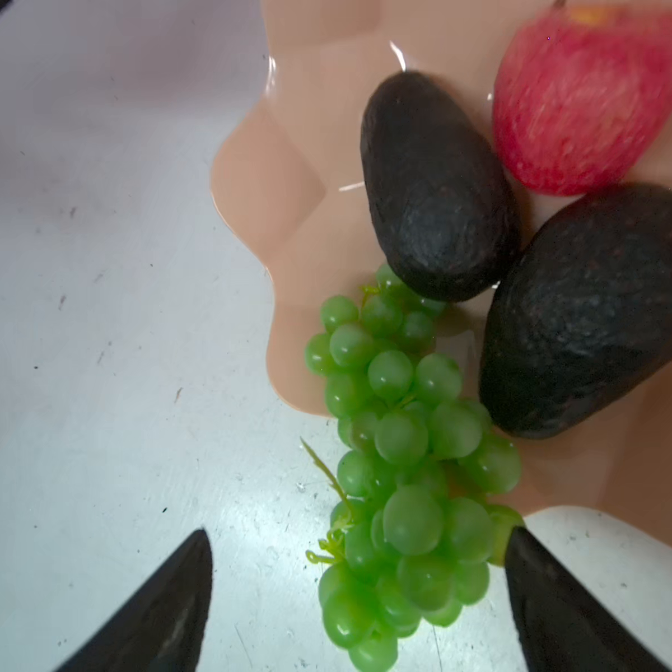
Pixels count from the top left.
(1) In image pixel coordinates, with x growing rightward, does the grapes at <406, 457> have a smaller x value than the red fruit at <587, 98>?
Solution: yes
(2) Knock the red fruit at <587, 98> into the grapes at <406, 457>: which way does the grapes at <406, 457> go on camera, left or right?
Solution: left
